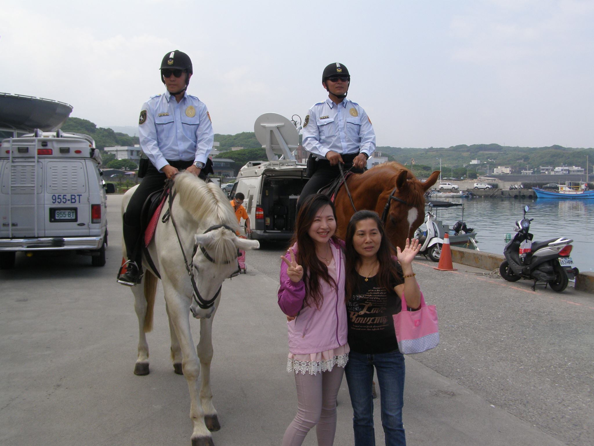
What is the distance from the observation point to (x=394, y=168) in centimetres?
462

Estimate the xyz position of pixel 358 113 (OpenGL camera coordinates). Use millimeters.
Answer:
(711, 1268, -5164)

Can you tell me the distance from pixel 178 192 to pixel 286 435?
6.83 ft

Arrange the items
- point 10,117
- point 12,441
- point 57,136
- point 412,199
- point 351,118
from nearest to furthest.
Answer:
point 12,441 < point 412,199 < point 351,118 < point 57,136 < point 10,117

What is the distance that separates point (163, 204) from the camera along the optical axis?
4102 millimetres

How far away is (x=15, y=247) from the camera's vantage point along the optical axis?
30.7 ft

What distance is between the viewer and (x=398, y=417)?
2.67 metres

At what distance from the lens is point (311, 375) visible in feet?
8.71

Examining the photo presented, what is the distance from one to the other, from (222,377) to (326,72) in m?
3.48

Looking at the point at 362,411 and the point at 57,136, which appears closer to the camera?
the point at 362,411

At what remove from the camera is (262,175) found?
49.0ft

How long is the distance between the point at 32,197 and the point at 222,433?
8.13m

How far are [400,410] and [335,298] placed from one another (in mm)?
769

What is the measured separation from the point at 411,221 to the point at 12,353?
4664 mm

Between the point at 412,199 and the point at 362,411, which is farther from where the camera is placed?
the point at 412,199

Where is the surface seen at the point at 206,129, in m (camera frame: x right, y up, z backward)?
(-0.95, 0.98, -4.68)

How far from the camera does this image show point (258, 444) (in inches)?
132

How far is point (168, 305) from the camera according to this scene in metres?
3.79

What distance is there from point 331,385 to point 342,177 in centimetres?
265

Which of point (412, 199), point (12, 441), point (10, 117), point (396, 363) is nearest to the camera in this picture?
point (396, 363)

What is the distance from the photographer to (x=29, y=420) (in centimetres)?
364

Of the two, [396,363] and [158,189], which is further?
[158,189]

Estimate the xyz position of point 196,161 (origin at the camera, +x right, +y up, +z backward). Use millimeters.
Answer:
(-984, 598, -4367)
